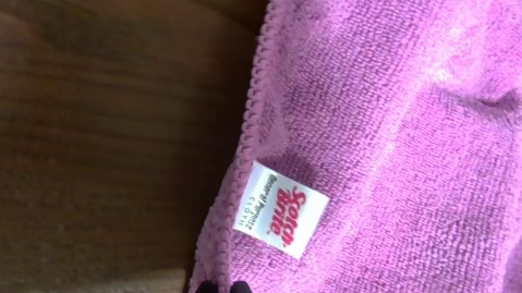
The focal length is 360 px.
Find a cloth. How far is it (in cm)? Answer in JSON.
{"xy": [407, 111], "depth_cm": 11.7}
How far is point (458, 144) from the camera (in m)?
0.13
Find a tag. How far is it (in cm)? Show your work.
Position in the image: (282, 206)
Edges: (263, 240), (291, 180)
Apparent size = sqrt((291 - 263)^2 + (240 - 180)^2) = 66 px
Real size: about 2.0 cm
Distance = focal length * real size / apparent size = 360 * 2.0 / 66 = 10.9 cm
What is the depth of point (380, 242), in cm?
13.4
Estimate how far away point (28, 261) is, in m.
0.09
